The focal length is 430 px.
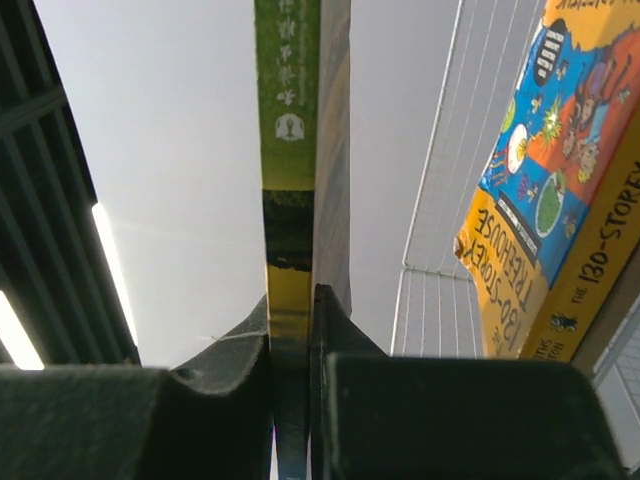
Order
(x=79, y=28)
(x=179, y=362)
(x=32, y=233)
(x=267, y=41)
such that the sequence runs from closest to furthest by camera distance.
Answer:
(x=267, y=41), (x=79, y=28), (x=179, y=362), (x=32, y=233)

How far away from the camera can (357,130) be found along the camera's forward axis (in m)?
0.541

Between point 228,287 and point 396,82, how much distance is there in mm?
434

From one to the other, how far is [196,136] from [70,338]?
2.359 m

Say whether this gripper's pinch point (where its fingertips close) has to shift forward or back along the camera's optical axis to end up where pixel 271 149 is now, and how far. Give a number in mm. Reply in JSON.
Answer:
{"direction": "back", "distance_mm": 80}

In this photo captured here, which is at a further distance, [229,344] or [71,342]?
[71,342]

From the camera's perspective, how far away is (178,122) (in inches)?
23.43

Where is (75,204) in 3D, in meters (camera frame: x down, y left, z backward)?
(-0.195, 1.343, -2.376)

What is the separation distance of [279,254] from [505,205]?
0.201 metres

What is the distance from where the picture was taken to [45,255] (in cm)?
216.1

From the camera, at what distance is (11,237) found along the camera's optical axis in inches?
76.28

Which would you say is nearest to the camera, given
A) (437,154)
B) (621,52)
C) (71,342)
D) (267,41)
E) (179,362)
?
(267,41)

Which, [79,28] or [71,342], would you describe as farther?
[71,342]

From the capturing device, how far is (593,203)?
0.477 feet

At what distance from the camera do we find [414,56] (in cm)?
48.6

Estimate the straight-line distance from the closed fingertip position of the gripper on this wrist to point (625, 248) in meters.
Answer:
0.115

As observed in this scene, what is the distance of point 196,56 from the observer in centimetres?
54.0

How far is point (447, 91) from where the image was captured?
1.039ft

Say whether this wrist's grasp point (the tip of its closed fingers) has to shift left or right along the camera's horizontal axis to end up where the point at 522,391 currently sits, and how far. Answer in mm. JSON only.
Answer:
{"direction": "right", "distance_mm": 22}

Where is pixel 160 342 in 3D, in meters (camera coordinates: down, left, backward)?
(0.207, 0.322, -0.872)

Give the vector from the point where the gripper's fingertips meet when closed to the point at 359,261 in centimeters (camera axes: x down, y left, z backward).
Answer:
(1.3, -6.6, -50.3)

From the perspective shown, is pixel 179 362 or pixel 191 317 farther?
pixel 179 362

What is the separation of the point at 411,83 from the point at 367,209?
176mm

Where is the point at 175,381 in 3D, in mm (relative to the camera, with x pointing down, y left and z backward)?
(12, 12, -37)

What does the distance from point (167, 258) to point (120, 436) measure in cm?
75.2

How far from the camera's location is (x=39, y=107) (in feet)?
6.409
